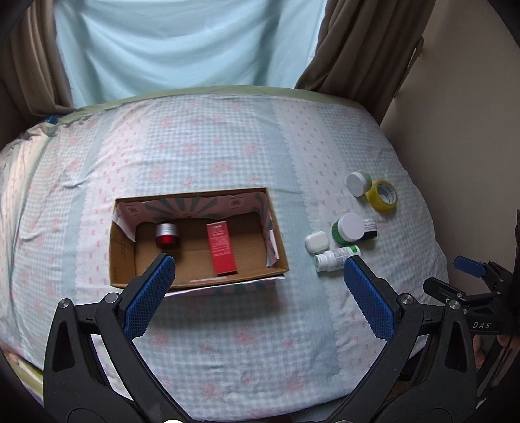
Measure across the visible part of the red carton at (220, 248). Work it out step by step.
Physical span ≈ 4.1 cm
Edges: (210, 250), (231, 246)
Span in the image = √((231 − 210)² + (250 − 246)²) = 21 px
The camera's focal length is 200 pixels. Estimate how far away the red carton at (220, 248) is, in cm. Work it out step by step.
Depth = focal length × physical span / span in the image = 200 × 4.1 / 21 = 39.0 cm
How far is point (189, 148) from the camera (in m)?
0.512
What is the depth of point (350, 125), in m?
0.682
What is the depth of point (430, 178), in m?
0.622
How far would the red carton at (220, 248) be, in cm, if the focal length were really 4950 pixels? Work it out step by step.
Depth = focal length × physical span / span in the image = 4950 × 4.1 / 21 = 966.4 cm
